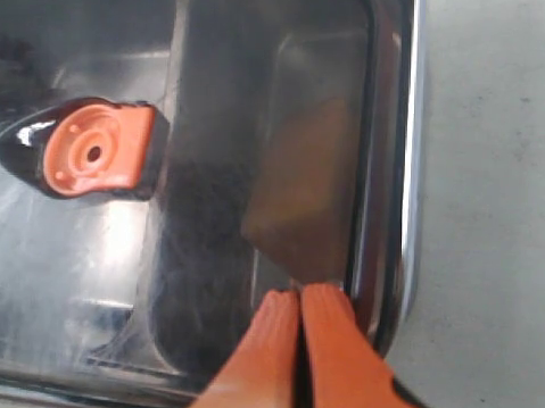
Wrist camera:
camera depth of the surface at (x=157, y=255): 18.0 cm
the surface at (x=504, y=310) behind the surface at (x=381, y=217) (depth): 4.8 cm
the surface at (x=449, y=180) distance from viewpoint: 19.6 cm
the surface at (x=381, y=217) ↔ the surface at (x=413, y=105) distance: 3.0 cm
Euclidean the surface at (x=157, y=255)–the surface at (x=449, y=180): 10.3 cm
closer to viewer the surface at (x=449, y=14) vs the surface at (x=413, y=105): the surface at (x=413, y=105)
